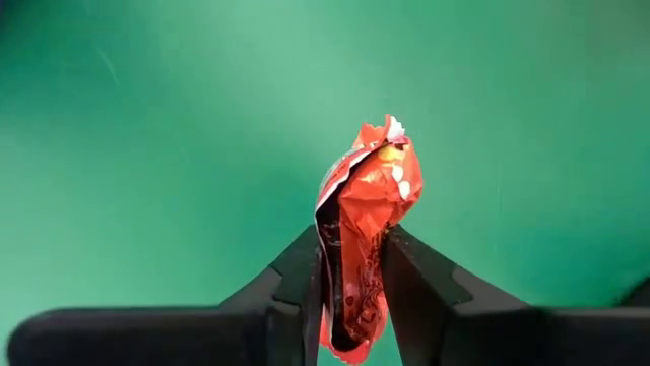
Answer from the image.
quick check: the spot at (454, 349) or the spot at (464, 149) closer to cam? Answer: The spot at (454, 349).
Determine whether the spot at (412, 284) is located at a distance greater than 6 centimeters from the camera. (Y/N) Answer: Y.
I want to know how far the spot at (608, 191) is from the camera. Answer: 19.9 centimeters.
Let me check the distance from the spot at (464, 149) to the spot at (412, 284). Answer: 13.6 centimeters.
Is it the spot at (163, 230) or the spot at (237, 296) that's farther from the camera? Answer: The spot at (163, 230).
